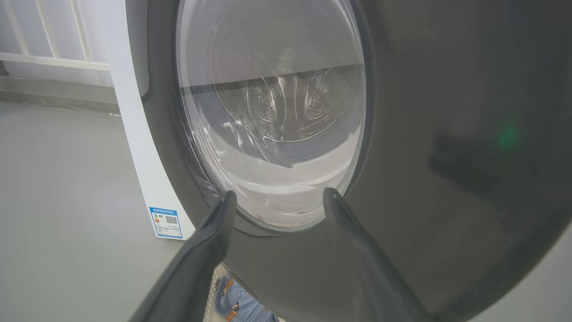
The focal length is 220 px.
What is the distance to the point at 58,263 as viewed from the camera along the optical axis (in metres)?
0.507

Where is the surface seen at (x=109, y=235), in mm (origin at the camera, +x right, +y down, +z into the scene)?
(-479, 218, 592)

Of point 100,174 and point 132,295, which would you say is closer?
point 132,295

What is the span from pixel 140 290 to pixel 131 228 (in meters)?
0.197

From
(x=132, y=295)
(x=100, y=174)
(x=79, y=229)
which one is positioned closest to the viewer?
(x=132, y=295)

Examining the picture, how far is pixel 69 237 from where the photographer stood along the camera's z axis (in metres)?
0.567

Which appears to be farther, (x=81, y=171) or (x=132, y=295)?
(x=81, y=171)

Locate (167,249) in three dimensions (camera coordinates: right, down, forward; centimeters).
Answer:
(-31.1, 25.0, 58.2)

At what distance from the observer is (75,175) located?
76.5 cm

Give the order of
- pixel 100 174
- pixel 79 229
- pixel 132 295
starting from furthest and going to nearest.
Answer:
pixel 100 174, pixel 79 229, pixel 132 295

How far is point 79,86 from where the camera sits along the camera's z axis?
3.635ft

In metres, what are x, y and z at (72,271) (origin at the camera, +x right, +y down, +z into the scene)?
(-0.503, 0.273, 0.498)

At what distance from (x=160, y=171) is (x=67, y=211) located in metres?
0.438

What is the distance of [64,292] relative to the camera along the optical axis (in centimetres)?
45.7

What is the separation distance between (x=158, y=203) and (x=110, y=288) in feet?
0.703

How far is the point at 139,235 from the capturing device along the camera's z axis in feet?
1.984

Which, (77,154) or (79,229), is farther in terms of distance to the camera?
(77,154)

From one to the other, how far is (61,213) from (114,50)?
58.4 centimetres

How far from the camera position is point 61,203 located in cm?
65.5

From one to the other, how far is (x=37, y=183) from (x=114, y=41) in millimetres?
717

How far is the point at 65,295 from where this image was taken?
1.483 feet

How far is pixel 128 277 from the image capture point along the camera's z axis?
510 millimetres

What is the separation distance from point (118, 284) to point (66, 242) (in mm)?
208
